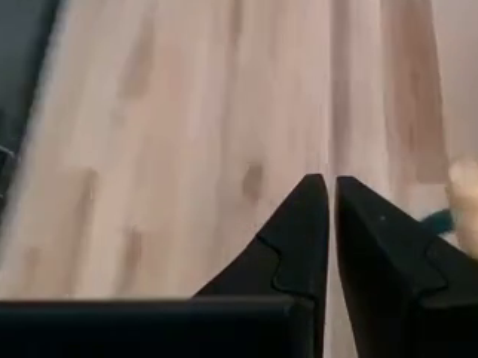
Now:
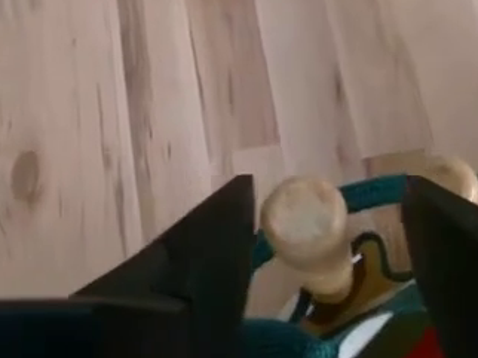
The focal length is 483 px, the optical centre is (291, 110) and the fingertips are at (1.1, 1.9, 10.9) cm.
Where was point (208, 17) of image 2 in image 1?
[399, 80]
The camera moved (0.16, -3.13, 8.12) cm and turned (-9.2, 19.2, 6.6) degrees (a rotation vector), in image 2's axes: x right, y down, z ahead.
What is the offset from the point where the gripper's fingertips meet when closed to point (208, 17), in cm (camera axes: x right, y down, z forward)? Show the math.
Same point in image 1: (399, 80)
Lens distortion: small
With the camera's turn undone = (399, 80) rotated by (9.2, -19.2, -6.6) degrees = (227, -2)
Parallax in x = 227 - 208 = 19 px
Pixels from centre = 227 - 291 = -64 px
Depth = (focal length * move right - pixels from centre * move ahead) / parallax = (483 * 0.16 - (-64) * 8.12) / 19 = (77.28 - (-519.68)) / 19 = 596.96 / 19 = 31.4 cm
Right of the camera = (x - centre x) * depth / focal length = (208 - 291) * 31.4 / 483 = -5.4 cm
Down from the camera = (y - centre y) * depth / focal length = (17 - 110) * 31.4 / 483 = -6.0 cm
From the fingertips = (right, down, depth) - fingertips = (-5.4, -6.0, 31.4) - (1.1, 1.9, 10.9) = (-6.5, -7.9, 20.5) cm
If I closed now, would that point be between the fingertips? no
